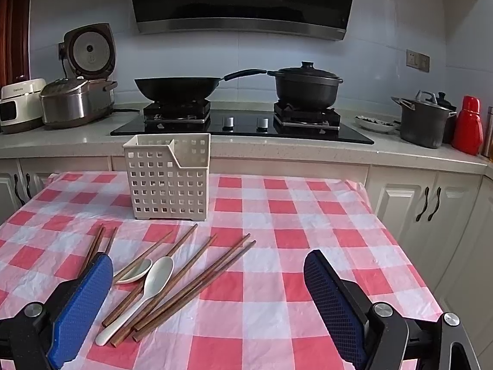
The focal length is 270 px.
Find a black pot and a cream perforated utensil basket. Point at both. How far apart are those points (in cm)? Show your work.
Black pot: at (304, 86), depth ≈ 78.5 cm
Cream perforated utensil basket: at (167, 167), depth ≈ 45.7 cm
Offset across the image ≈ 48.1 cm
Depth offset = 78.5 − 45.7 = 32.8 cm
Distance = √(offset across the image² + depth offset²) = √(48.1² + 32.8²) = 58.2 cm
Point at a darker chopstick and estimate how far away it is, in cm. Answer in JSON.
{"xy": [222, 267], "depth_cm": 37.7}
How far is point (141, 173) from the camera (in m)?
0.467
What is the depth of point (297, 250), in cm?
41.2
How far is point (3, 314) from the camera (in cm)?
25.8
